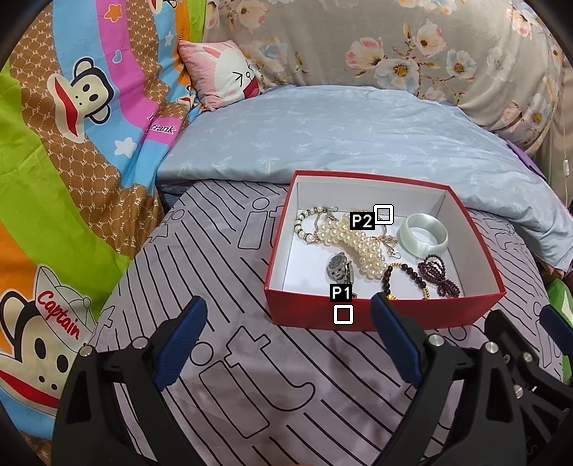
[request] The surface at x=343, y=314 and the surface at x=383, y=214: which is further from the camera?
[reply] the surface at x=383, y=214
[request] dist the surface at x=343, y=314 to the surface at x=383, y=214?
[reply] around 194 millimetres
